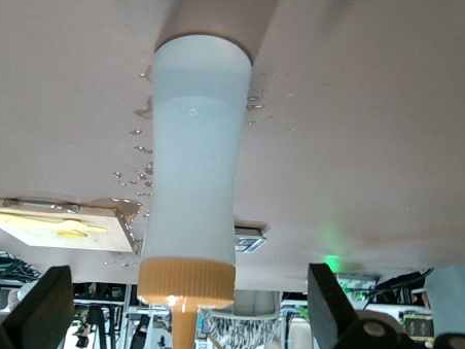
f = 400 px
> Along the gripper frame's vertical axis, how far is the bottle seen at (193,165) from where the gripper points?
Up 2.9 centimeters
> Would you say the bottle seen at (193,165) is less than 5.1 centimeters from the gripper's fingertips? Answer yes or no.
No
